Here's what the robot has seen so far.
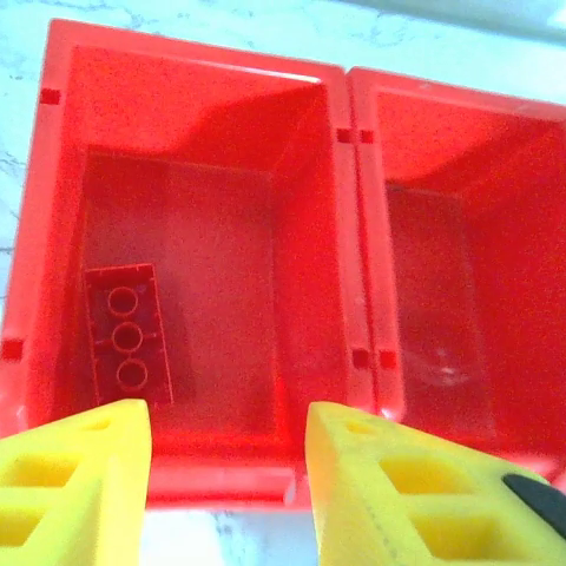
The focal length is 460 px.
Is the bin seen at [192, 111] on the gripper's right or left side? left
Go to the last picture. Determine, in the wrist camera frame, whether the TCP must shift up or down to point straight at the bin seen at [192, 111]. up
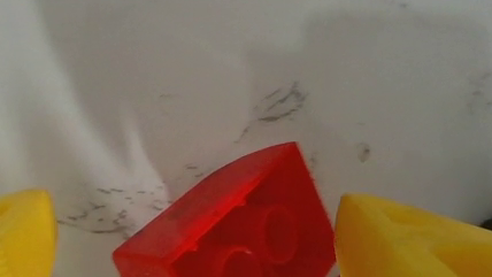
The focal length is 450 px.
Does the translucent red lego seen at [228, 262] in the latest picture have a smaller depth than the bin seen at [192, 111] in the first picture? yes
